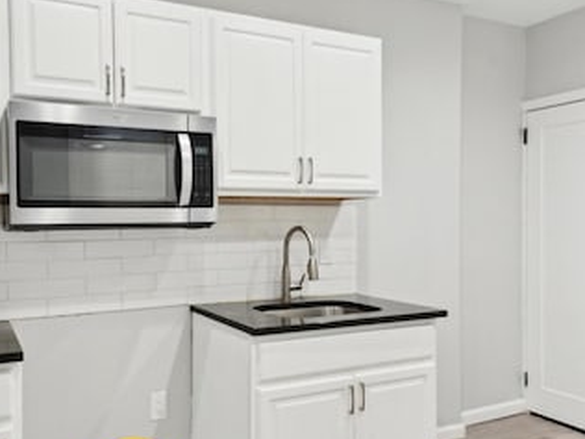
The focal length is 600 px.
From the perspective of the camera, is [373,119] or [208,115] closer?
[208,115]

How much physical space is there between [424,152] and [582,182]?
1051 millimetres

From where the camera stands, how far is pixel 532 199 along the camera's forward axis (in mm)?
4151

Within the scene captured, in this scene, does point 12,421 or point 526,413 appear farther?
point 526,413

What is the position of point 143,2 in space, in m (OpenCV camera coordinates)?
(-0.59, -0.84, 2.34)

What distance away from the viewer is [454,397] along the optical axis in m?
3.68

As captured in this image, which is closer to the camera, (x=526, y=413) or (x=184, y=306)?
(x=184, y=306)

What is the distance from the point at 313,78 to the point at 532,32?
7.17ft

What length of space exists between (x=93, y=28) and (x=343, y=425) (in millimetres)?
1816

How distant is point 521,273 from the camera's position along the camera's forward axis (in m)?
4.20

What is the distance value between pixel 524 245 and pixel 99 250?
2896 mm

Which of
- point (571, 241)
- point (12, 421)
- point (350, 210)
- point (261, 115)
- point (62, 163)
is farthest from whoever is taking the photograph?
point (571, 241)

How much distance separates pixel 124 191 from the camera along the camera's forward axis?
88.8 inches

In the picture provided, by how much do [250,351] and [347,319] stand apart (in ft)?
1.39

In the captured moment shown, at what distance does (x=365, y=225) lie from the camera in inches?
132

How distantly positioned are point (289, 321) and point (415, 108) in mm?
1718

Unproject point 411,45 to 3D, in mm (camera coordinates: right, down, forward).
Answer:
(670, -989, 3537)

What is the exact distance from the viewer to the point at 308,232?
295cm

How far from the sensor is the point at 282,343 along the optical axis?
2280 mm

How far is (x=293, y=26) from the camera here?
2725 mm

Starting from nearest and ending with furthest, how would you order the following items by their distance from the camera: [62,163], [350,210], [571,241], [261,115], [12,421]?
[12,421] < [62,163] < [261,115] < [350,210] < [571,241]

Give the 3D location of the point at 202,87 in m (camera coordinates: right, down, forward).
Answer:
(-0.37, -0.54, 2.47)

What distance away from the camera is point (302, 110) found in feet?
8.96
